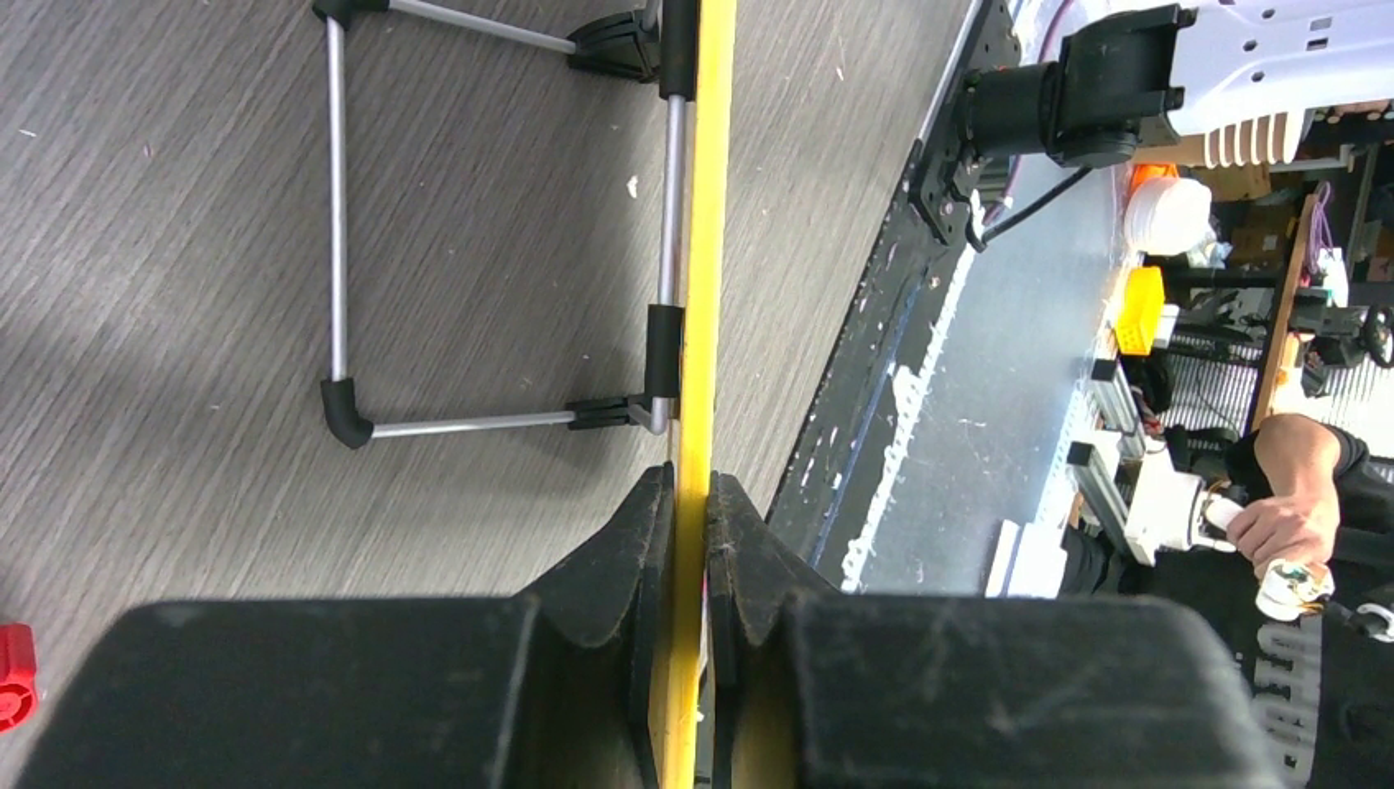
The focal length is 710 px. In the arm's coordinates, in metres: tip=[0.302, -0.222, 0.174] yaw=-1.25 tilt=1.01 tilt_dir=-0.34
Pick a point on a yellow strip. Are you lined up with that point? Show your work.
Yellow strip: pixel (694, 546)
Spot straight below the gripper: (385, 405)
Offset right in the image ≈ -0.034 m (measured in the arm's xy plane; from this camera angle, the point appears right of the landing spot)
Offset up in the image ≈ 0.004 m
Image right, in the arm's axes = (cos(yaw), sin(yaw)) = (cos(-1.25), sin(-1.25)) = (0.315, -0.949)
Image up, in the arm's axes = (-sin(yaw), cos(yaw)) = (0.949, 0.315)
Move = offset right * image right + offset up * image up = -0.034 * (0.315, -0.949) + 0.004 * (0.949, 0.315) = (-0.007, 0.034) m
Target = tip + move = (0.302, -0.222) + (-0.007, 0.034) = (0.295, -0.188) m
Length of the move = sqrt((-0.007)^2 + 0.034^2) = 0.035 m
Lined up (within 0.02 m)? 0.035 >= 0.02, so no
